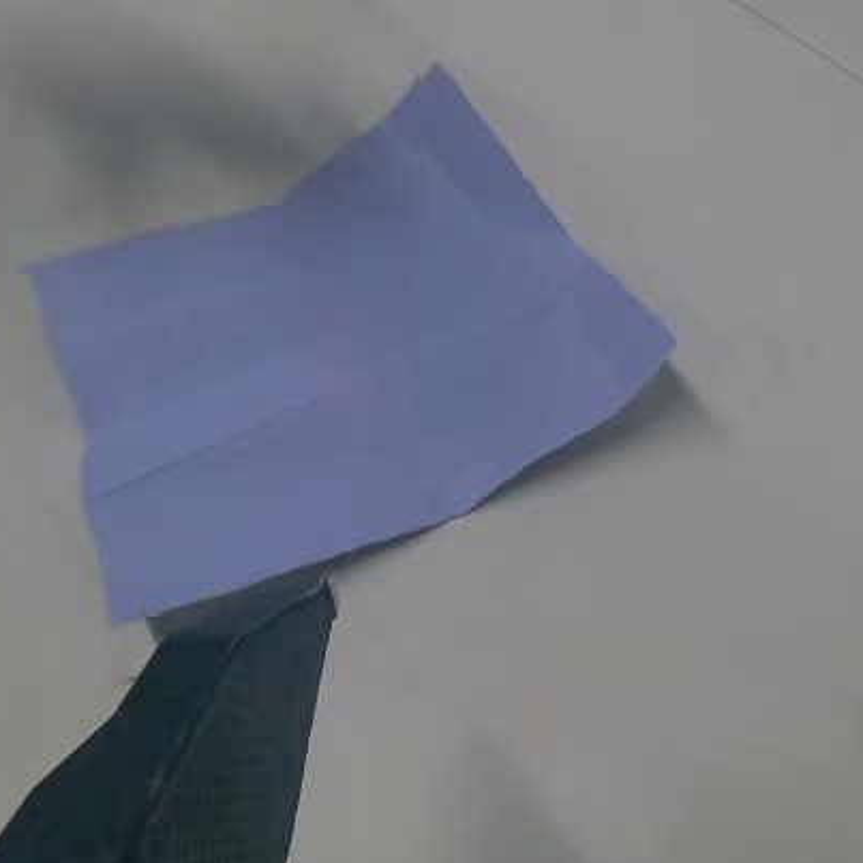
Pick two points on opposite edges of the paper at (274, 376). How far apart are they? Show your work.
Real size ≈ 13.5 cm
Endpoints: (84, 470), (565, 233)
Size in pixels = √((565 − 84)² + (470 − 233)²) = 536 px
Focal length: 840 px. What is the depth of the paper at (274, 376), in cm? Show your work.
Distance from the camera = focal length × real size ÷ size in pixels = 840 × 13.5 ÷ 536 = 21.2 cm
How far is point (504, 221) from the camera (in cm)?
23.3
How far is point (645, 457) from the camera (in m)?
0.190
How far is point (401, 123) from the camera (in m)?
0.257
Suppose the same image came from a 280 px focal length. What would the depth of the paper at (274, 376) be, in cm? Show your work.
Distance from the camera = focal length × real size ÷ size in pixels = 280 × 13.5 ÷ 536 = 7.1 cm
